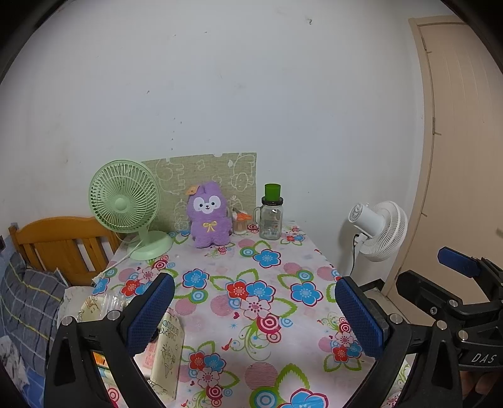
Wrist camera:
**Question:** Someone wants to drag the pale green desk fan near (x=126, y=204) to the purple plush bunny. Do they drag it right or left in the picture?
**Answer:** right

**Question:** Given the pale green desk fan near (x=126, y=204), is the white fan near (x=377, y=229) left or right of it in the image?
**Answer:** right

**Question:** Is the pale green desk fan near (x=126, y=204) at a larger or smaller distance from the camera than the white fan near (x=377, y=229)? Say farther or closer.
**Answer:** closer

